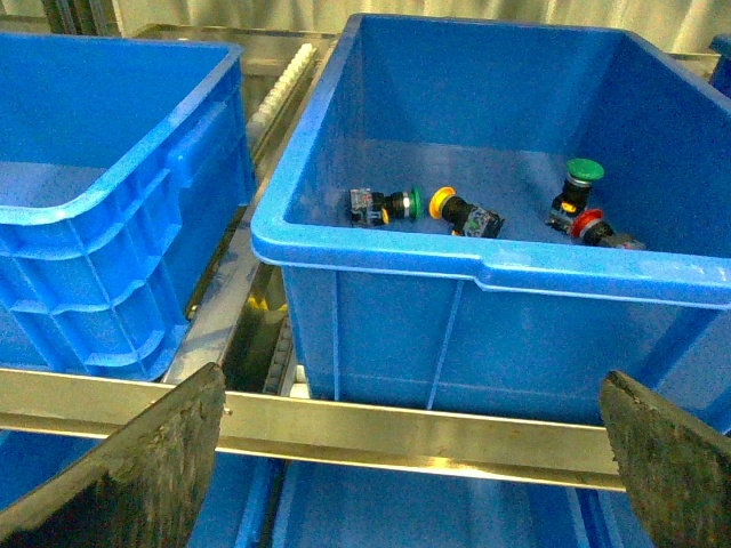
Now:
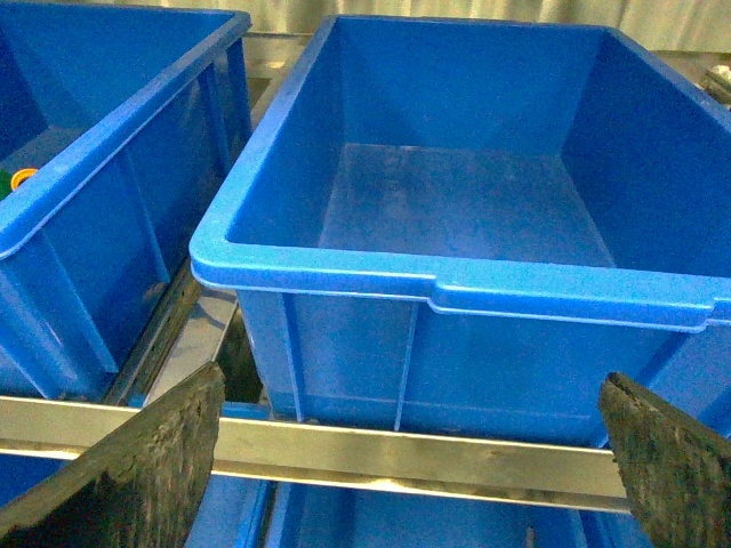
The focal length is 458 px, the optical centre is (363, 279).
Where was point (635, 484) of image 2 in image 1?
on the gripper
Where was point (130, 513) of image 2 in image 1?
on the gripper
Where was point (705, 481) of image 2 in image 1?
on the gripper
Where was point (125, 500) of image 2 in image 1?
on the gripper
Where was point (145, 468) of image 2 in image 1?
on the gripper
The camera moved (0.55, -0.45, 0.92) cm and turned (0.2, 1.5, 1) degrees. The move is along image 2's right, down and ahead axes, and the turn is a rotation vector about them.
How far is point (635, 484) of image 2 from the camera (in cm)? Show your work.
In image 1: it moves with the camera, so can't triangulate
Depth by eye ≈ 9.0 cm
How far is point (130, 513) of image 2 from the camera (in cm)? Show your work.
In image 1: it moves with the camera, so can't triangulate
Depth by eye ≈ 6.9 cm
